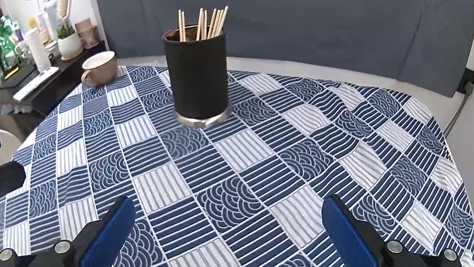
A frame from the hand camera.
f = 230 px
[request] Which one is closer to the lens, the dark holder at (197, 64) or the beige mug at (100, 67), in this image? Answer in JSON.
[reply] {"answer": "dark holder"}
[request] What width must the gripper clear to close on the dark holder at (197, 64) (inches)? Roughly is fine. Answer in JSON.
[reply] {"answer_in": 4}
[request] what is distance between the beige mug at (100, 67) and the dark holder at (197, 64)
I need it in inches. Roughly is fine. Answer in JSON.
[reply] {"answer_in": 13}
